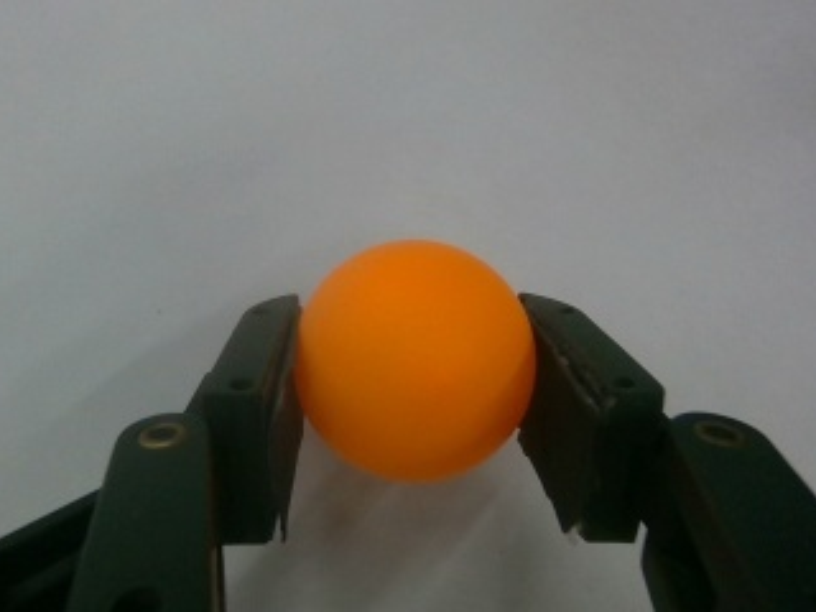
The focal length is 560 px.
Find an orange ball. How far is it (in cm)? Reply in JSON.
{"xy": [416, 337], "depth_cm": 6.9}
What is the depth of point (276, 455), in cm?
7.2
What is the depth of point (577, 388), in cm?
6.8
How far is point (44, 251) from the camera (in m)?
0.137
